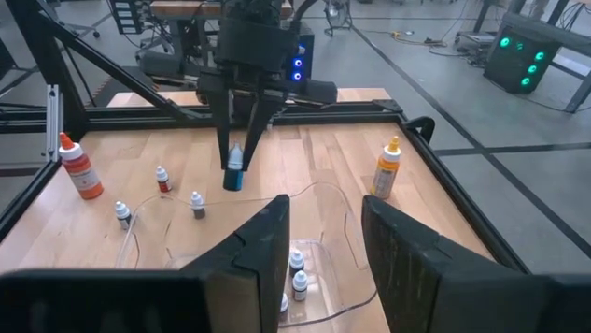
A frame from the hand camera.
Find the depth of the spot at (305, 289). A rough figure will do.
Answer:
Approx. 37 cm
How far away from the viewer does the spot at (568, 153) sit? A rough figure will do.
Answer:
Approx. 234 cm
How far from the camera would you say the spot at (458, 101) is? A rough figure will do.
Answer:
Approx. 299 cm
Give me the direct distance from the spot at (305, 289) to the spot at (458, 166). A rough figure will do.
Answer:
Approx. 210 cm
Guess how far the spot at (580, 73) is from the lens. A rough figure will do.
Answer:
Approx. 345 cm
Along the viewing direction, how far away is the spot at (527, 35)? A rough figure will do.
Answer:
Approx. 319 cm
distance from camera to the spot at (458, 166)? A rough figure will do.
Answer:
Approx. 213 cm
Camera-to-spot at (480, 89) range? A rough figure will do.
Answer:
Approx. 328 cm
